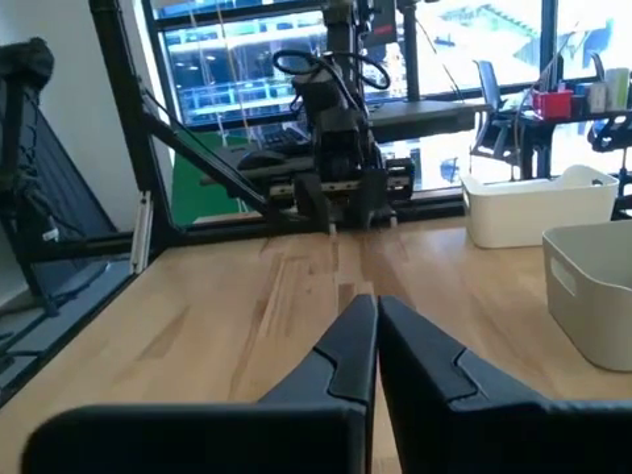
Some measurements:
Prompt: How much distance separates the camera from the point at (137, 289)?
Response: Roughly 0.640 m.

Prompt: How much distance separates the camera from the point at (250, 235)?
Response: Roughly 0.796 m.

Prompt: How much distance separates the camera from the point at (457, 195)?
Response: Roughly 0.791 m.

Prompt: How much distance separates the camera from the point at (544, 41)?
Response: Roughly 3.331 m.

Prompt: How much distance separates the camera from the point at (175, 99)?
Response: Roughly 3.486 m.

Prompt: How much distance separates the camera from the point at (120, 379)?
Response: Roughly 0.427 m.

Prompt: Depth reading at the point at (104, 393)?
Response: Roughly 0.411 m.

